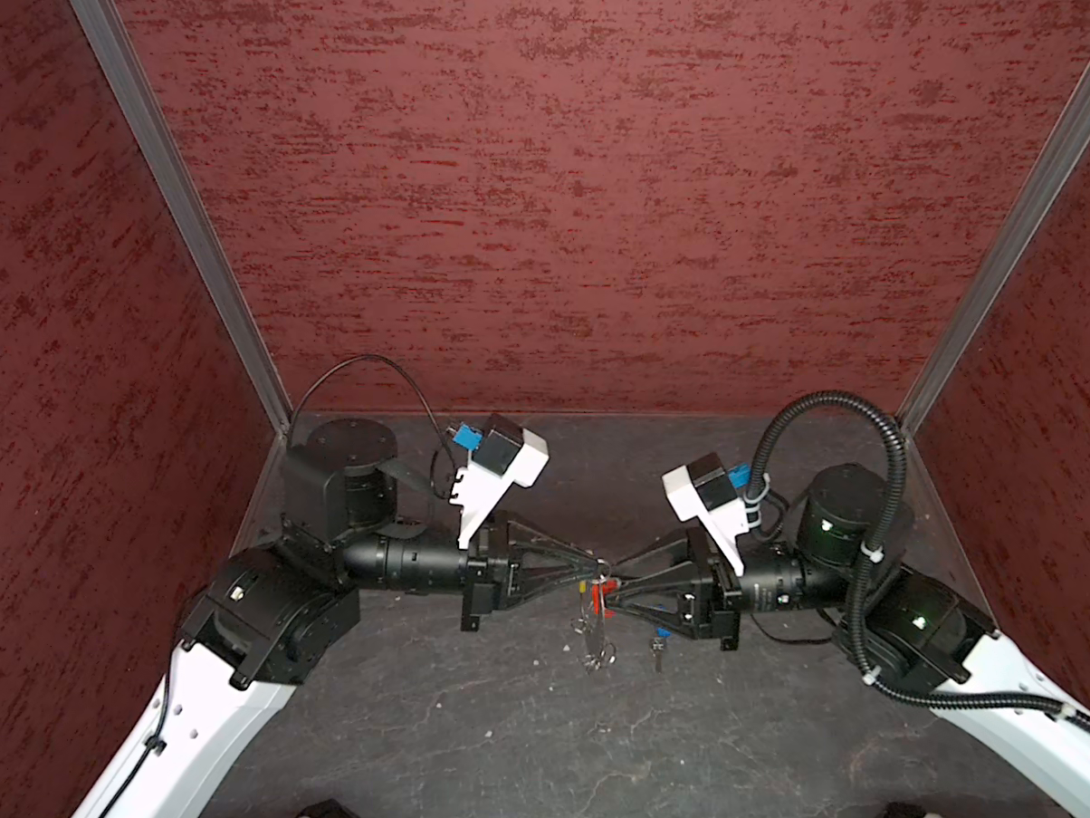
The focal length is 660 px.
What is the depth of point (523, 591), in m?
0.50
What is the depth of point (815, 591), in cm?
51.4
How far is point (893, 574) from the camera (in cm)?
52.5
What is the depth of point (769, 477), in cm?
50.2
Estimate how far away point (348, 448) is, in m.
0.42
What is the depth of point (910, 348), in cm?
115.7
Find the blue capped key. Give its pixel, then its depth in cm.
(662, 634), 95.1 cm
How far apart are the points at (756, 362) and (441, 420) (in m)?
0.59
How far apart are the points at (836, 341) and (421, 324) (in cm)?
71.7
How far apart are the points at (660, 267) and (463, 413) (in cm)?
46.6
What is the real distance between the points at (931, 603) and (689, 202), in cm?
67.5
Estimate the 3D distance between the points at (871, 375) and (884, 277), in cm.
21.1
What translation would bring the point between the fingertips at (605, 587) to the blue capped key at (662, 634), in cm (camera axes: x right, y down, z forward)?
10.6, 13.5, 40.7
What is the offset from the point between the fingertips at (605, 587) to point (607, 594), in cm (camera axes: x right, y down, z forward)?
0.1, 0.4, -1.3
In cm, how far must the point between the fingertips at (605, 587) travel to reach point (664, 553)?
5.7
